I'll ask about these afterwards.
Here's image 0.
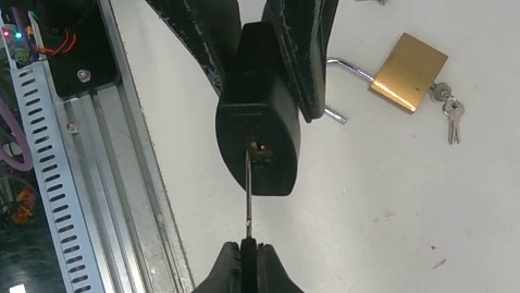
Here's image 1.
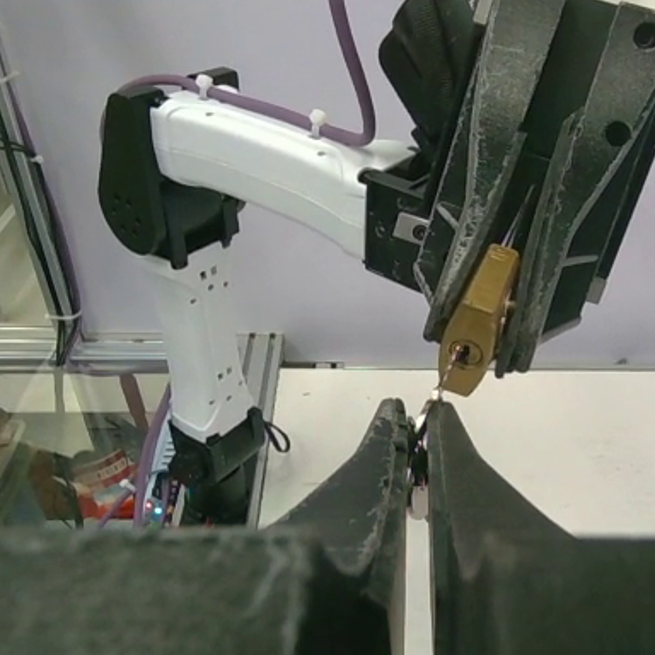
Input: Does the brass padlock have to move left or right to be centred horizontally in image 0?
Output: left
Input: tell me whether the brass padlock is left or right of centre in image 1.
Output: right
